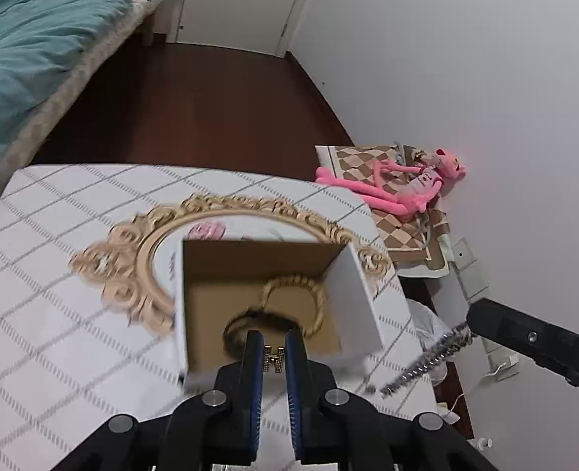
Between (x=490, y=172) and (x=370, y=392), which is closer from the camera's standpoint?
(x=370, y=392)

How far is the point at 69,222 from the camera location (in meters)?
0.296

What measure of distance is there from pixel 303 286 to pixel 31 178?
16.09 inches

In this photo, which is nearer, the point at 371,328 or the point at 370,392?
the point at 371,328

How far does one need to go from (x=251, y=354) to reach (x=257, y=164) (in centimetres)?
116.6

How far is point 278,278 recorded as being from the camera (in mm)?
342

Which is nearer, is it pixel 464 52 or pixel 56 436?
pixel 56 436

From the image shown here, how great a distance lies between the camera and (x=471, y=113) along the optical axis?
78.4cm

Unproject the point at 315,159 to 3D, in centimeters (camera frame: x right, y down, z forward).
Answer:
(12.1, -35.6, 138.4)

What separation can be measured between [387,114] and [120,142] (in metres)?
1.099

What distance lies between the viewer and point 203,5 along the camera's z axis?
1668 mm

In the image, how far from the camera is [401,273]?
81.5 cm

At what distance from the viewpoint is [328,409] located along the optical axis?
0.239 ft

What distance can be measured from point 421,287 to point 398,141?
569 mm

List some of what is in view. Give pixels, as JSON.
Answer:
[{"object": "gold H-pendant chain", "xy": [273, 359]}]

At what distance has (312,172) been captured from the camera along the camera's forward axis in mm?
1309

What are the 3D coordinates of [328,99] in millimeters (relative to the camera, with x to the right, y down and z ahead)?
(235, -800, 1648)

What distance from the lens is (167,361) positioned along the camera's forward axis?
251 mm
